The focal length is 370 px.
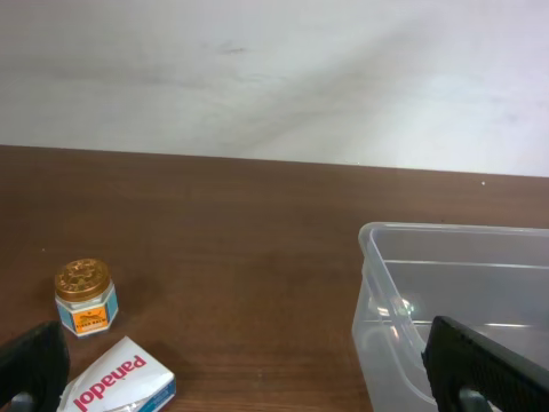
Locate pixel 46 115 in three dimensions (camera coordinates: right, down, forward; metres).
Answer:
(-0.371, -0.148, 0.577)

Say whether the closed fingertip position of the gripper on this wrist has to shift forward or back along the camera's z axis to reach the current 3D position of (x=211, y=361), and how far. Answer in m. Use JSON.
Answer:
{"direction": "forward", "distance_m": 0.184}

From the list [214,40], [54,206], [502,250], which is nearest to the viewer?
[502,250]

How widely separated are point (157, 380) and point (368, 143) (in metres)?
0.51

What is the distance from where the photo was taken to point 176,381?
26.0 centimetres

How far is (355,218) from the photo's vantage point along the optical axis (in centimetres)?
49.2

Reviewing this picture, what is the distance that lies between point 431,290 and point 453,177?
396mm

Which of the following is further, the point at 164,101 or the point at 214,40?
the point at 164,101

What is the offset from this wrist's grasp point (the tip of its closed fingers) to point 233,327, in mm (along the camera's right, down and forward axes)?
(-27, 68, 215)

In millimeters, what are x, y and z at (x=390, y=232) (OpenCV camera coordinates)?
(85, 20, 280)

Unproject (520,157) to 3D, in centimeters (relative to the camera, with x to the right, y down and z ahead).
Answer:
(42.0, -8.3, 65.8)

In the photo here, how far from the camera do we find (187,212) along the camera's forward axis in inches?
18.24

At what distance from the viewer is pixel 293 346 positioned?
301 mm

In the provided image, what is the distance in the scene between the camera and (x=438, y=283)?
0.31 metres

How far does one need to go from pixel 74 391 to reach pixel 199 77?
18.45 inches

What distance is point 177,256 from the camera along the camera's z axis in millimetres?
384

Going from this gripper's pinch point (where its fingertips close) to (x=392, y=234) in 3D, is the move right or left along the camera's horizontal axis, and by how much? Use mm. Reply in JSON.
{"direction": "right", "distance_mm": 94}

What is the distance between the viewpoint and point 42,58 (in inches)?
21.09

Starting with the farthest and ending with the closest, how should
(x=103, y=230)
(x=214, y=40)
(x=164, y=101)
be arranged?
(x=164, y=101), (x=214, y=40), (x=103, y=230)

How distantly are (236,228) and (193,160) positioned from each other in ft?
0.68

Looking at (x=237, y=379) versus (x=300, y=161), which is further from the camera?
(x=300, y=161)

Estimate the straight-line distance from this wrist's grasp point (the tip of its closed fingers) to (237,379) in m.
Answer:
0.20

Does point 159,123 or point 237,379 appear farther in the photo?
point 159,123

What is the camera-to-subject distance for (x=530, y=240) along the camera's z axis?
29.3cm

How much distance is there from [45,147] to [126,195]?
0.24 meters

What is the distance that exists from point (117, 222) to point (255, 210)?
171mm

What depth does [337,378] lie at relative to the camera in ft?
0.92
